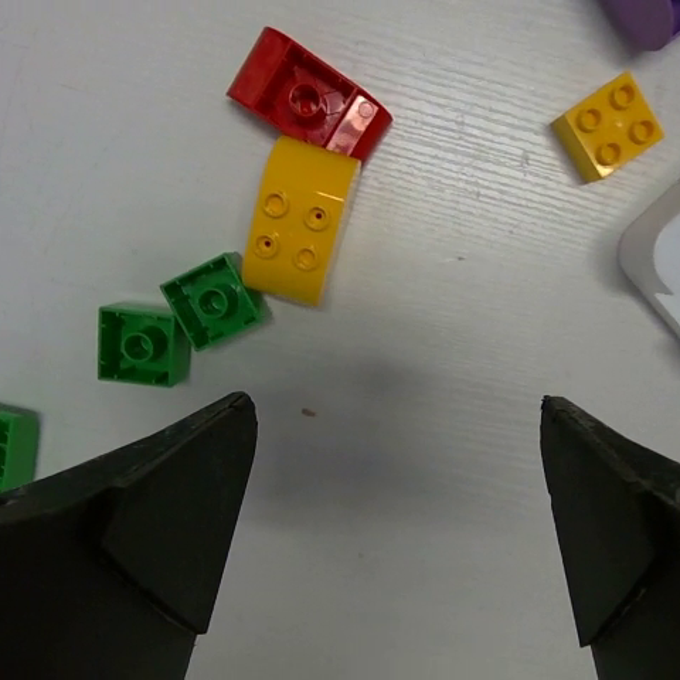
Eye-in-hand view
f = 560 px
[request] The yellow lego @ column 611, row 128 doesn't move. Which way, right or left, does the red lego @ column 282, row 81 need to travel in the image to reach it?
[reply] right
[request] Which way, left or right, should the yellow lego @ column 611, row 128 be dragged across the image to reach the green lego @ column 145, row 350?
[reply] left
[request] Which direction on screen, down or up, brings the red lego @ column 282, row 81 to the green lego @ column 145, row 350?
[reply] down
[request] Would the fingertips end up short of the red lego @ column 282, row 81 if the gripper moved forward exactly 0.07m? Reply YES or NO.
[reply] YES
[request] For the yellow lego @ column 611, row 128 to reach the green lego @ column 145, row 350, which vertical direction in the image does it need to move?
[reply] down
